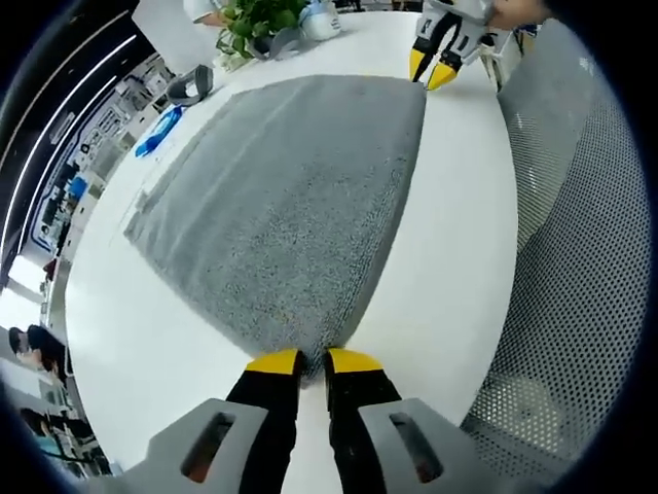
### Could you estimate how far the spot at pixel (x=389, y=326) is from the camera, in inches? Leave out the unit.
4.6

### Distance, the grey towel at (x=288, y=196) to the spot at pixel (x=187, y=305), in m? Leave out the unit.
0.131

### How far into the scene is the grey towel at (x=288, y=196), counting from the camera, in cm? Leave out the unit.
17.4

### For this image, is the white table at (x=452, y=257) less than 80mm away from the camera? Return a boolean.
false

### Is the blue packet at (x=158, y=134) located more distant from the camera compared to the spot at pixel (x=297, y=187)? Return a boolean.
true

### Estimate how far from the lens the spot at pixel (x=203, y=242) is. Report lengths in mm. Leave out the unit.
184

